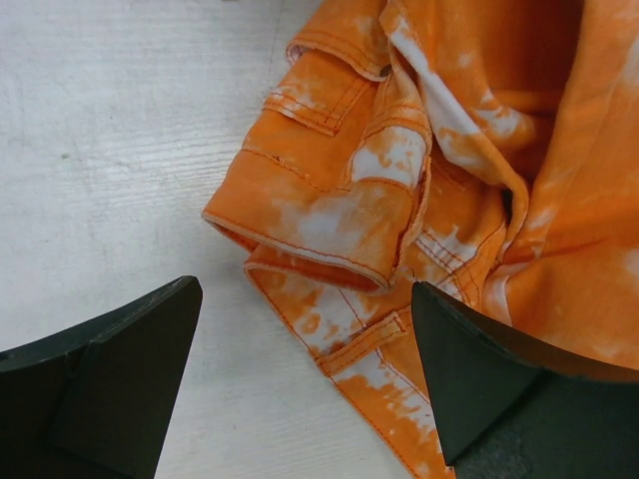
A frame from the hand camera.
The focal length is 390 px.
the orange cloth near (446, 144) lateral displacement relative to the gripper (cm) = right by 5.9
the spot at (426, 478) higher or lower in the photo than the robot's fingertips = lower
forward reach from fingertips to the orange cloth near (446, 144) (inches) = 2.3
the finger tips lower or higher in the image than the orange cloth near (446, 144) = lower
